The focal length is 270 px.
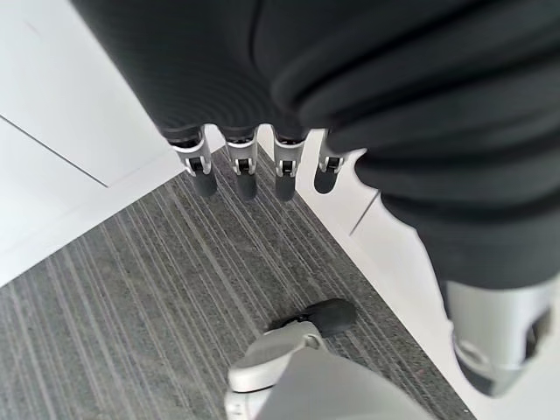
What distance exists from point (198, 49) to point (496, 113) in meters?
0.061

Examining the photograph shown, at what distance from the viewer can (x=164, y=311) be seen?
64.1 cm

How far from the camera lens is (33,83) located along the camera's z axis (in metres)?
0.412

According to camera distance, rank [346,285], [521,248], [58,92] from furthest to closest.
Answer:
[346,285], [58,92], [521,248]

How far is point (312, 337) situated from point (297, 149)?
323 mm

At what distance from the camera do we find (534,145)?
4.8 cm

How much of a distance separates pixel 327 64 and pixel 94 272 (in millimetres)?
818

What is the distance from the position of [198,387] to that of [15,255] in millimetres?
571

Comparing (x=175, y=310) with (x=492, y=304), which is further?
(x=175, y=310)

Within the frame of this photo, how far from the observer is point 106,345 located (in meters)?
0.646

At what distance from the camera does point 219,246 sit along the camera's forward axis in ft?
2.149

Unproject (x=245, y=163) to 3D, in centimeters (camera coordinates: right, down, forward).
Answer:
(-2.6, -4.1, 17.6)

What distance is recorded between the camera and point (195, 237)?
0.670 meters

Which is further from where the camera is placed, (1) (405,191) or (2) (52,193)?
(2) (52,193)

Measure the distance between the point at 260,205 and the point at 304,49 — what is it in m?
0.614

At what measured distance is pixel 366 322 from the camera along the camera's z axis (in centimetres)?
57.0

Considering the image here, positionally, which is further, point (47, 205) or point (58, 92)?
point (47, 205)

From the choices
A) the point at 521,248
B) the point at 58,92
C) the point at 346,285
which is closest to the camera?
the point at 521,248

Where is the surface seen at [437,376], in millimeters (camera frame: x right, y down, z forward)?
(292, 290, 529)

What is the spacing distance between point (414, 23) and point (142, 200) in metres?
0.779

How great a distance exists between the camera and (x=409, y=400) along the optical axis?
17.1cm

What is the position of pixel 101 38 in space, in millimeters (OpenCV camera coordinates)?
(-41, -42, 61)

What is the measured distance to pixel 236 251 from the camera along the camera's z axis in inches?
25.43
